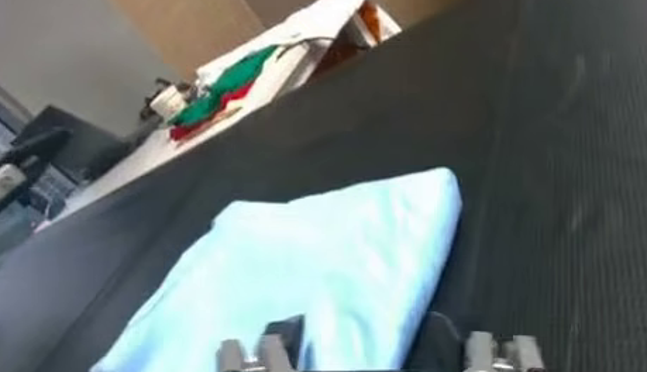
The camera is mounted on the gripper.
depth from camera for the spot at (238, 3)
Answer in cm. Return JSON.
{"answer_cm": 219.4}
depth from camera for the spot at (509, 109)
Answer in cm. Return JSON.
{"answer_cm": 32.2}
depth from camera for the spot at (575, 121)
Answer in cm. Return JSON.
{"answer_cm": 26.9}
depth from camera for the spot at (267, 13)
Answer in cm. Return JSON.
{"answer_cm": 214.9}
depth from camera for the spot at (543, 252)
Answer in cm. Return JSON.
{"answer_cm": 21.8}
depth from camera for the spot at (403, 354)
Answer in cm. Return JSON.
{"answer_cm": 23.1}
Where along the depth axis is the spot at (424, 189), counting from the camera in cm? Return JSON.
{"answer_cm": 27.6}
